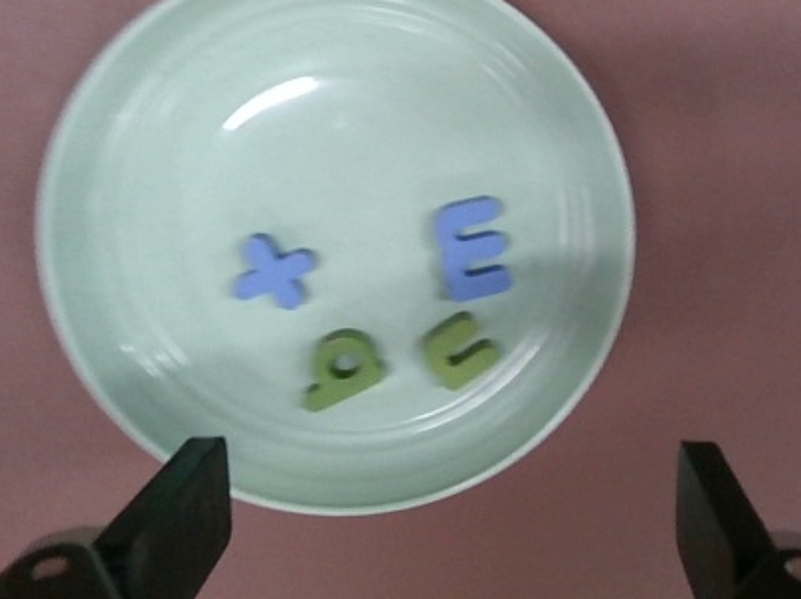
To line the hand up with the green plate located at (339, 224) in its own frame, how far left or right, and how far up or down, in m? 0.049 m left and 0.041 m up.
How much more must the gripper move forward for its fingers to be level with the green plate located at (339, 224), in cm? 12.2 cm.
